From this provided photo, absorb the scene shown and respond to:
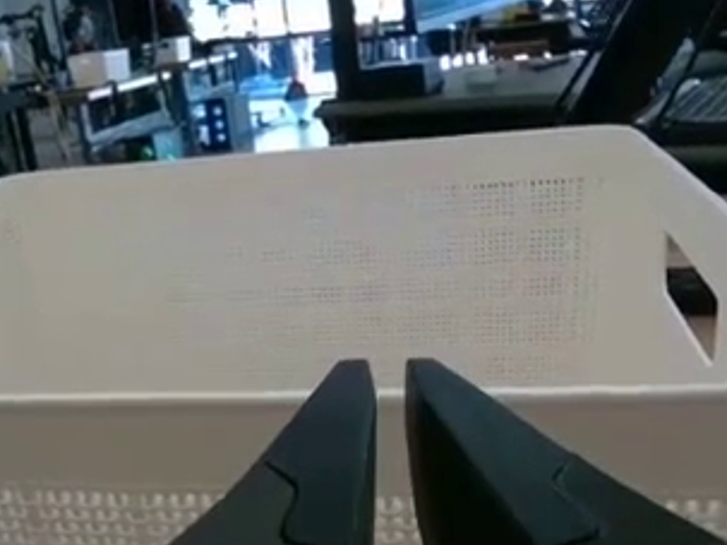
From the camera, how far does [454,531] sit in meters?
0.08

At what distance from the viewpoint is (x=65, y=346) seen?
0.49 m

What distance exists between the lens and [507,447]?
79mm

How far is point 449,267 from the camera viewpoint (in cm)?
45.3

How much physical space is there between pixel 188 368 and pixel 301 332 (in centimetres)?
7.8

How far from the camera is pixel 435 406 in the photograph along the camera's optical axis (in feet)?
0.30

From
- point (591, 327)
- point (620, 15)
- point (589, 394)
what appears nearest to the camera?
point (589, 394)

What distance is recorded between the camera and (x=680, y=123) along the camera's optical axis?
1127 millimetres

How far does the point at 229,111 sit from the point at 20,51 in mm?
1321

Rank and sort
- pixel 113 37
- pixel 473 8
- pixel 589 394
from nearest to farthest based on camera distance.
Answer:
pixel 589 394
pixel 473 8
pixel 113 37

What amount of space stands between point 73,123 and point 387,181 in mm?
4219

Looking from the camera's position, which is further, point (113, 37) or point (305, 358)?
point (113, 37)

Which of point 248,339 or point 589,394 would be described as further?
point 248,339

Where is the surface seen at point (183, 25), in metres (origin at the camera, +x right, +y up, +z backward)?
(-1.189, 1.629, -4.992)

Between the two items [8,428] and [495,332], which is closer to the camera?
[8,428]

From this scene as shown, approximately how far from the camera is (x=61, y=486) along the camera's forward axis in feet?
0.60

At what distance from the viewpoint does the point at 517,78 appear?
47.66 inches

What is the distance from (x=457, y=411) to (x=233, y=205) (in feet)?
1.26

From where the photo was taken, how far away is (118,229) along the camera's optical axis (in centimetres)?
46.8

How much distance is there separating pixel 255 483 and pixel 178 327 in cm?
42.3

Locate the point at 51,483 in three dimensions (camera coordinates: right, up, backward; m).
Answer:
(-0.075, -0.050, -0.181)

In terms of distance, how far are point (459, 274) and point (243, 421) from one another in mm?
299

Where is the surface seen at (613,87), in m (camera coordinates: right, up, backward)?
(0.192, 0.143, -0.611)
